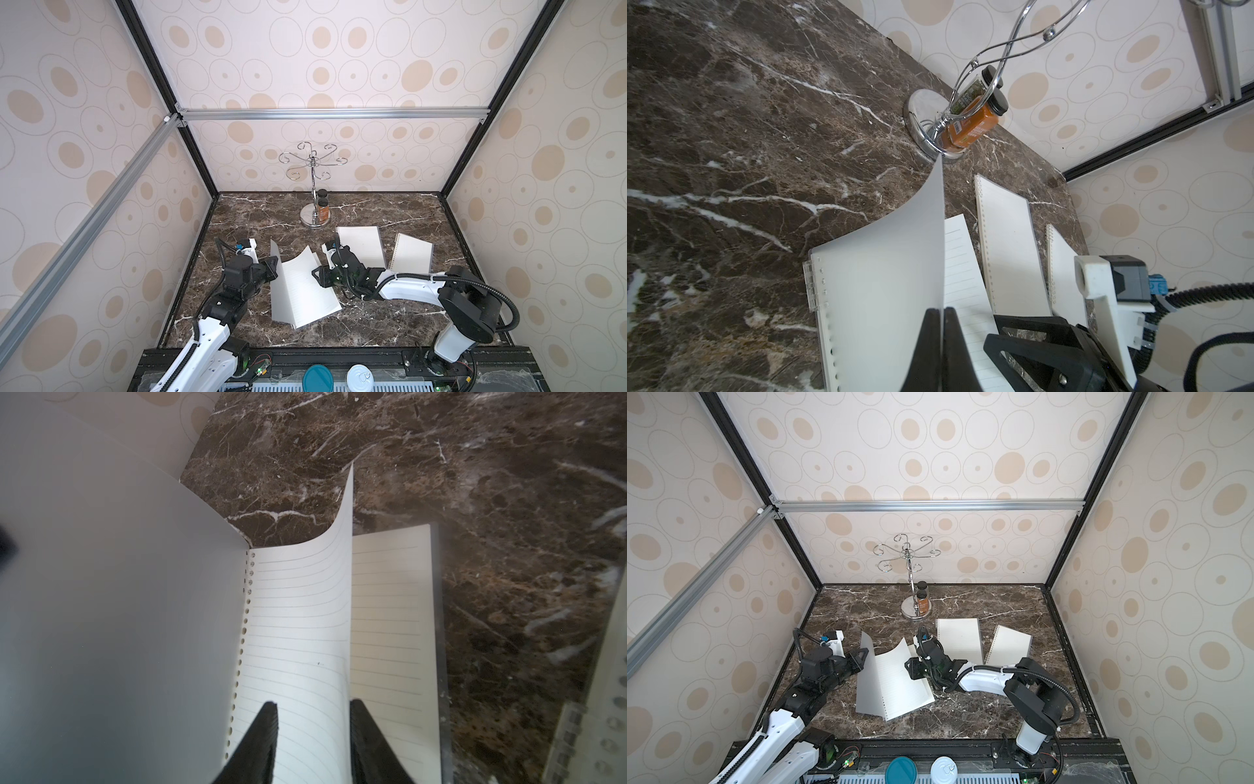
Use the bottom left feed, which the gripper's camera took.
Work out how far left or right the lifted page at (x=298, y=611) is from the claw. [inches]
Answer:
0.5 to the left
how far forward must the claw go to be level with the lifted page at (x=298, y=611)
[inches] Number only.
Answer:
4.6
